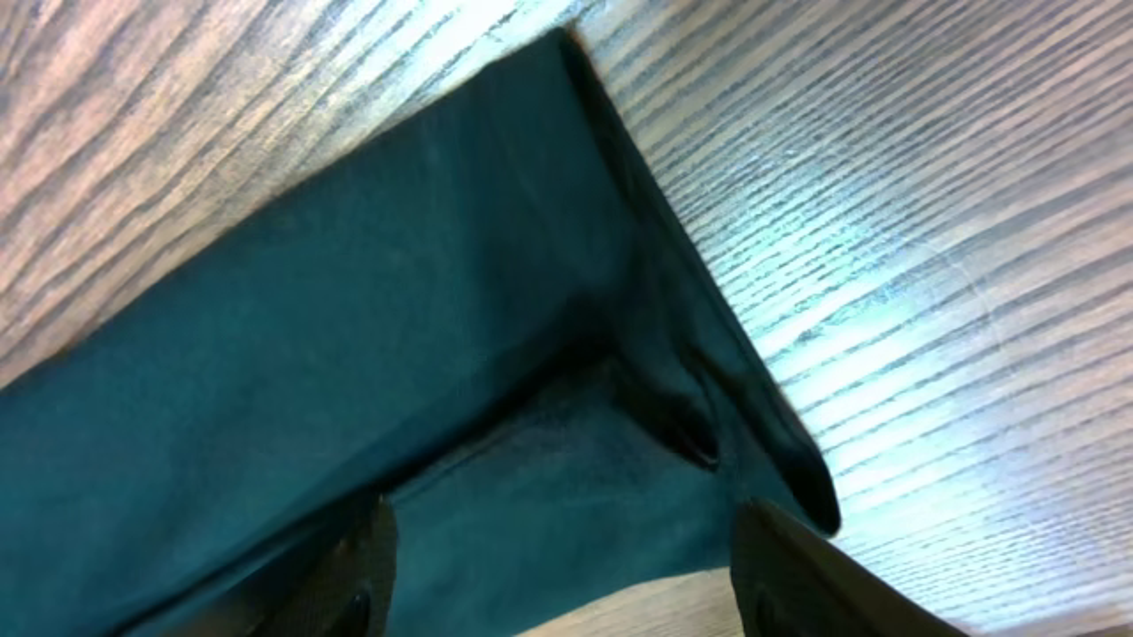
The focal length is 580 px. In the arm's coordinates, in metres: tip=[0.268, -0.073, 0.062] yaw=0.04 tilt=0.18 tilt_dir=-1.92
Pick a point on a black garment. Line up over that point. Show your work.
Black garment: pixel (450, 342)
Going straight down, the gripper lands at: (580, 303)
Error right in the image ≈ -0.037 m
Error up in the image ≈ -0.017 m
Image right, in the arm's axes = (cos(yaw), sin(yaw)) = (cos(0.04), sin(0.04)) = (0.999, 0.040)
Image up, in the arm's axes = (-sin(yaw), cos(yaw)) = (-0.040, 0.999)
Move = error right · image right + error up · image up = -0.037 · (0.999, 0.040) + (-0.017) · (-0.040, 0.999) = (-0.036, -0.018) m
Target = tip + move = (0.268, -0.073) + (-0.036, -0.018) = (0.232, -0.091) m
Length of the move = √((-0.036)² + (-0.018)²) = 0.040 m
Lined up before the move (within 0.02 m)? 0.040 ≥ 0.02, so no
